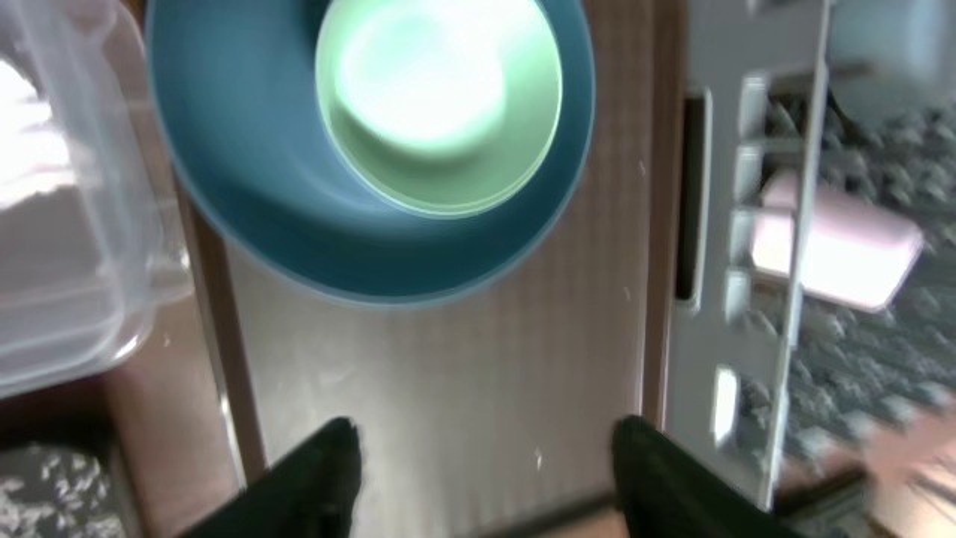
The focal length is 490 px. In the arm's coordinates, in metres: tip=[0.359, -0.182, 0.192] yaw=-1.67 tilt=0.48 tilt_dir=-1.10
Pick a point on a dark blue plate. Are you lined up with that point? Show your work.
Dark blue plate: at (277, 192)
Spot straight below the gripper: (349, 275)
Error right in the image ≈ -0.030 m
Error up in the image ≈ 0.039 m
Image right, in the arm's axes = (cos(yaw), sin(yaw)) = (cos(-1.67), sin(-1.67)) = (-0.099, -0.995)
Image up, in the arm's axes = (-sin(yaw), cos(yaw)) = (0.995, -0.099)
Move = error right × image right + error up × image up = -0.030 × (-0.099, -0.995) + 0.039 × (0.995, -0.099) = (0.042, 0.026) m
New position = tip + move = (0.359, -0.182) + (0.042, 0.026) = (0.401, -0.156) m
Distance to move = √(0.042² + 0.026²) = 0.049 m
Lined up (within 0.02 m)? 0.049 ≥ 0.02, so no
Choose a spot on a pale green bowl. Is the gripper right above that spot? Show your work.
Pale green bowl: at (439, 67)
Spot straight below the gripper: (349, 275)
Error right in the image ≈ 0.058 m
Error up in the image ≈ 0.106 m
Image right, in the arm's axes = (cos(yaw), sin(yaw)) = (cos(-1.67), sin(-1.67)) = (-0.099, -0.995)
Image up, in the arm's axes = (-sin(yaw), cos(yaw)) = (0.995, -0.099)
Move = error right × image right + error up × image up = 0.058 × (-0.099, -0.995) + 0.106 × (0.995, -0.099) = (0.100, -0.068) m
New position = tip + move = (0.359, -0.182) + (0.100, -0.068) = (0.459, -0.250) m
Distance to move = √(0.100² + (-0.068)²) = 0.121 m
Lined up (within 0.02 m)? 0.121 ≥ 0.02, so no
